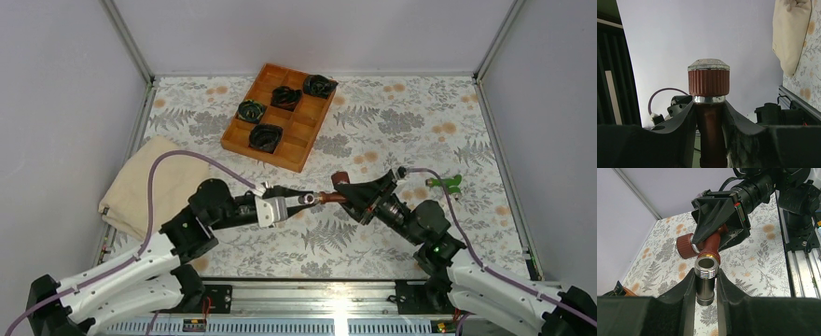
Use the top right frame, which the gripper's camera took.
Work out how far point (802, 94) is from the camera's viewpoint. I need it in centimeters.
47.3

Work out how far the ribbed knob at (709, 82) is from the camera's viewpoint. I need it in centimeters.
11.2

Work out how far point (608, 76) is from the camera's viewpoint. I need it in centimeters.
181.4

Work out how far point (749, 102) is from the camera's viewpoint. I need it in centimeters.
80.0

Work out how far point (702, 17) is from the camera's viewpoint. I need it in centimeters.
74.3

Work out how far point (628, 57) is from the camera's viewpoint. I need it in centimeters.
210.6

